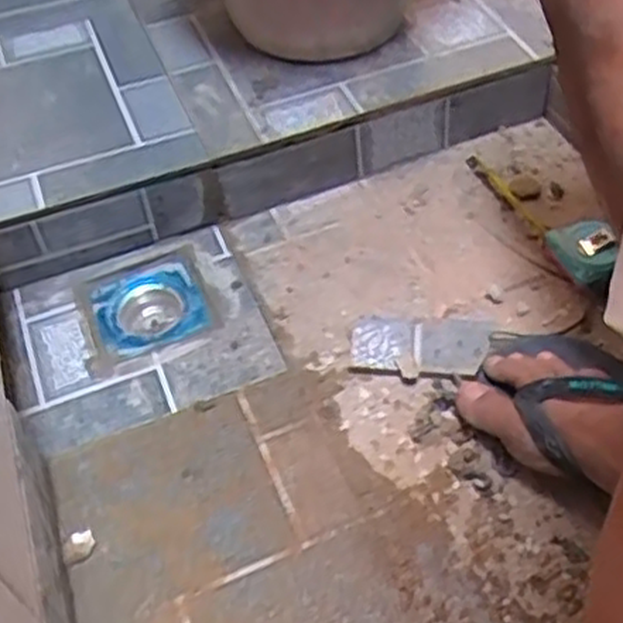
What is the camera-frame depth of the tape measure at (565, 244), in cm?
81.4
